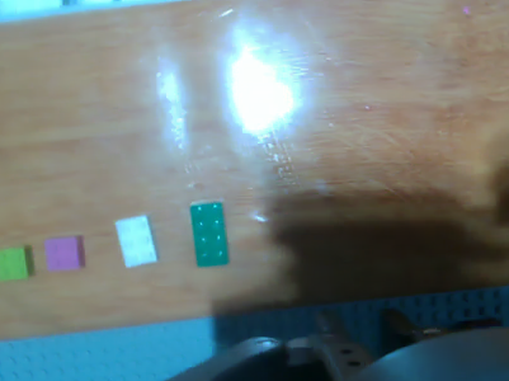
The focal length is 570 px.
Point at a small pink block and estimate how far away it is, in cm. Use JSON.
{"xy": [65, 248], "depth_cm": 29.0}
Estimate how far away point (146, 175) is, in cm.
29.6
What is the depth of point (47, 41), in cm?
29.2
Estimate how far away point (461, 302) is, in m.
0.294
